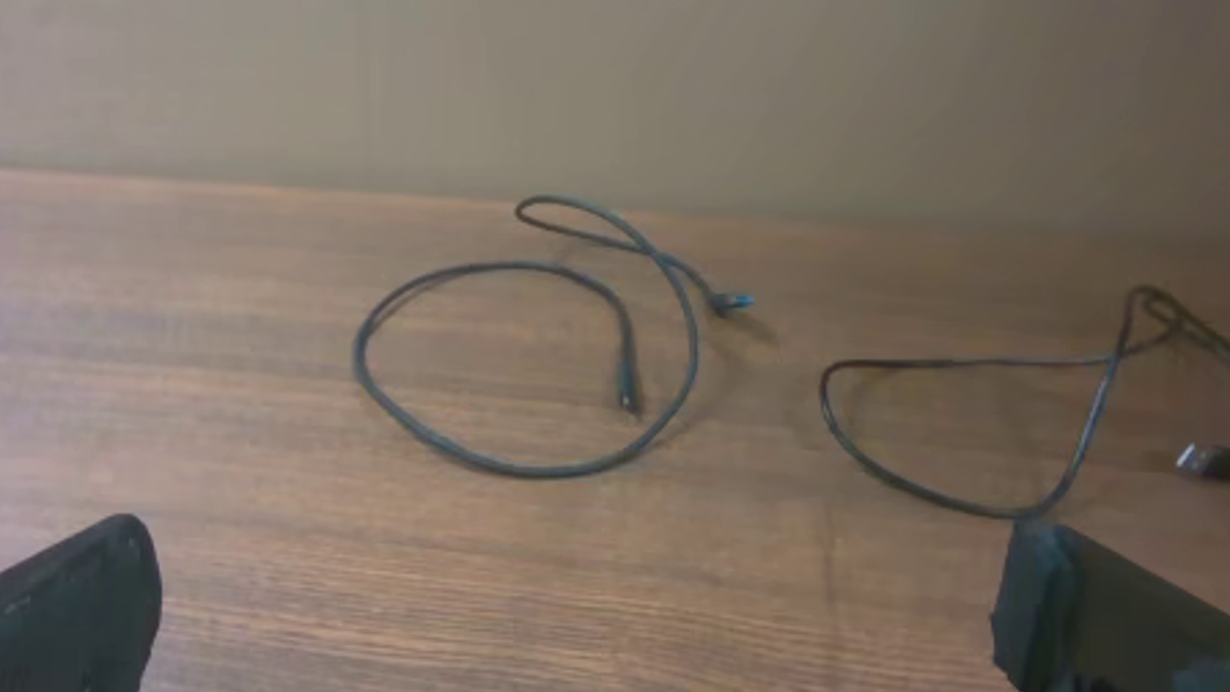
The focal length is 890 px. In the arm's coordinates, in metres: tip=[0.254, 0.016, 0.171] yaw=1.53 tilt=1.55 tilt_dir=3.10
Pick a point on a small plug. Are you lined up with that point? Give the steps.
Small plug: at (1214, 462)
Going straight down, the gripper lands: below the image
Offset right in the image ≈ 0.278 m
Offset up in the image ≈ 0.242 m
Image right, in the arm's axes = (cos(yaw), sin(yaw)) = (cos(1.53), sin(1.53)) = (0.041, 0.999)
Image up, in the arm's axes = (-sin(yaw), cos(yaw)) = (-0.999, 0.041)
Move = offset right × image right + offset up × image up = 0.278 × (0.041, 0.999) + 0.242 × (-0.999, 0.041) = (-0.230, 0.288) m
New position = tip + move = (0.254, 0.016) + (-0.230, 0.288) = (0.024, 0.304) m
Length of the move = √((-0.230)² + 0.288²) = 0.369 m
Lined up (within 0.02 m)? 0.369 ≥ 0.02, so no
